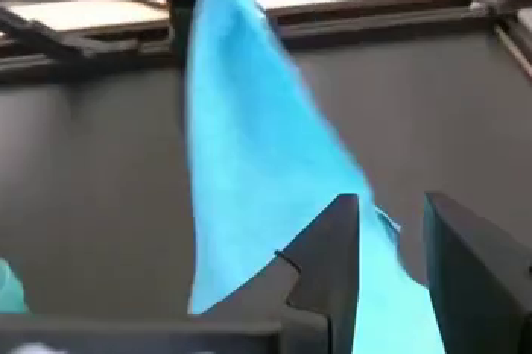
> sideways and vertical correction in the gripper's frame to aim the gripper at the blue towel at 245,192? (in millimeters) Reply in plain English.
In the gripper frame, pointing the fingers straight at the blue towel at 245,192 calls for a shift of 55 mm left and 53 mm down.
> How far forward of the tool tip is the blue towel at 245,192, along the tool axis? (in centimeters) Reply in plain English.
Only counting the approach direction, the blue towel at 245,192 is forward of the fingertip plane by 11.1 cm.
